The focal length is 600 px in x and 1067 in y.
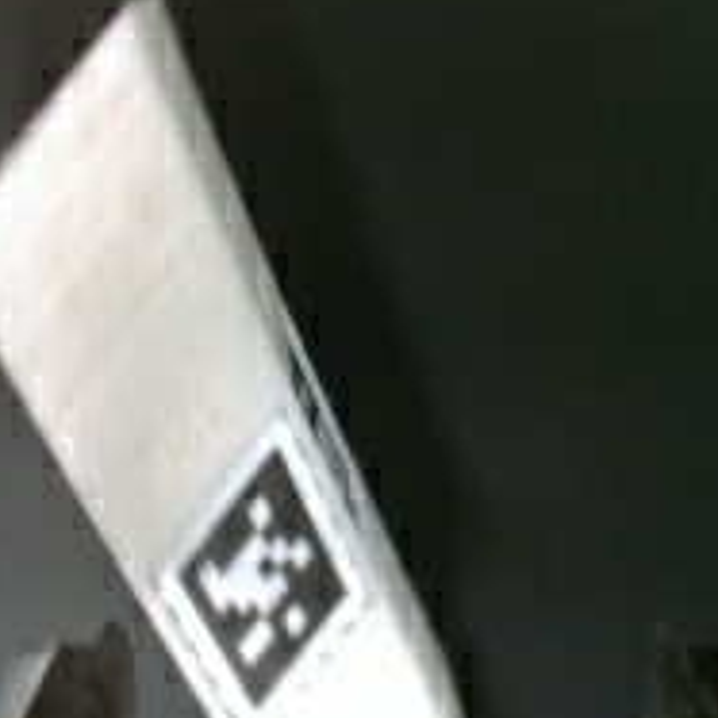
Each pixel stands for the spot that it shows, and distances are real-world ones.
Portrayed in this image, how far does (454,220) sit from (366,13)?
29 millimetres

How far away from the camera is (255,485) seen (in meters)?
0.09

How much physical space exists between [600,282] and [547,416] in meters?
0.02

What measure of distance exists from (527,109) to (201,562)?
0.08 m

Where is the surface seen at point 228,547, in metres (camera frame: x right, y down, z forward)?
(-0.021, 0.017, 0.095)

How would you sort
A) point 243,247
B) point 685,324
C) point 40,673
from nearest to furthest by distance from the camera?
1. point 40,673
2. point 243,247
3. point 685,324

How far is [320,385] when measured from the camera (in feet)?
0.41

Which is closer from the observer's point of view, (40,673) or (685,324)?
(40,673)

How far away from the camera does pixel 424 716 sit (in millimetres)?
108

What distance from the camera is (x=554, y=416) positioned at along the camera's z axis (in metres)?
0.14

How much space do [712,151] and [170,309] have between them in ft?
0.37

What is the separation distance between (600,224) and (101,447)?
100 mm

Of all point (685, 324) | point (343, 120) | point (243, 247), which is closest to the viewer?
point (243, 247)

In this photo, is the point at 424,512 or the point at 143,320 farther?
the point at 424,512

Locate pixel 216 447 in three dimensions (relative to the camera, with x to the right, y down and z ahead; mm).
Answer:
(-21, 8, 92)

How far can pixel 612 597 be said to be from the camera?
0.15m

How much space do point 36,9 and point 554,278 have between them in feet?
0.34

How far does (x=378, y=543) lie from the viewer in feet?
0.38

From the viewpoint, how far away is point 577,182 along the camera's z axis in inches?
4.95

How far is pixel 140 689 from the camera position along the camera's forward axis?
130 mm

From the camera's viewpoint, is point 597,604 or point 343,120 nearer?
point 343,120

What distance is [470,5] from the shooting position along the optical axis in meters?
0.12

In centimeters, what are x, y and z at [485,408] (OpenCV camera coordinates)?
(2.8, 0.6, 13.2)
